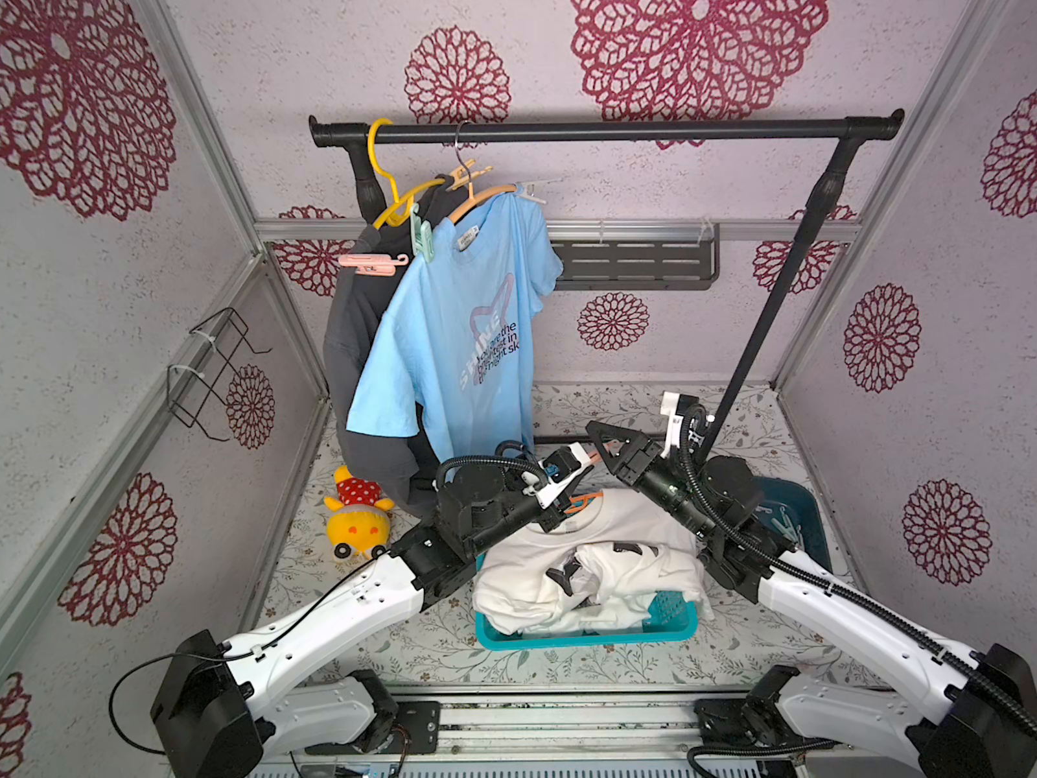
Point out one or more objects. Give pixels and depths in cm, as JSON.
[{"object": "dark grey t-shirt", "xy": [356, 305], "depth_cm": 56.9}, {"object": "wooden hanger metal hook", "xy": [474, 200], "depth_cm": 58.7}, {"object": "mint green clothespin", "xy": [421, 229], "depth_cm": 49.8}, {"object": "beige clothespin", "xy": [459, 176], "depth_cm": 69.3}, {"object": "yellow plastic hanger", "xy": [402, 209], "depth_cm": 62.0}, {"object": "grey clothespin", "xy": [529, 191], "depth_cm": 68.8}]
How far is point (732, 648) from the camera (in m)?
0.839
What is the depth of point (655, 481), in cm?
61.4
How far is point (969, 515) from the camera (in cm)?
75.1
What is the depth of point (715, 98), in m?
0.795
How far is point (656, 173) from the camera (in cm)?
88.5
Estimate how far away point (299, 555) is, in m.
0.941
